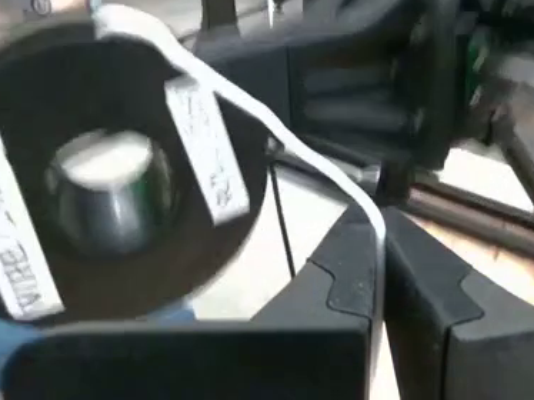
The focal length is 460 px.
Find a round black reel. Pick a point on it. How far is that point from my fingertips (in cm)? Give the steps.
Where the fingertips would meet: pixel (377, 223), depth ≈ 10.9 cm
Round black reel: pixel (67, 85), depth ≈ 8.9 cm
Forward = object depth - fingertip depth = 8.9 - 10.9 = -2.0 cm
Right of the fingertips ≈ -6.2 cm
Down from the fingertips ≈ -3.0 cm
Straight-line distance = √(forward² + right² + down²) = √((-2.0)² + (-6.2)² + (-3.0)²) = 7.2 cm
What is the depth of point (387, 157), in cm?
13.6
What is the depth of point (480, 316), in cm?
5.9
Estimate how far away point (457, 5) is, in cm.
11.6
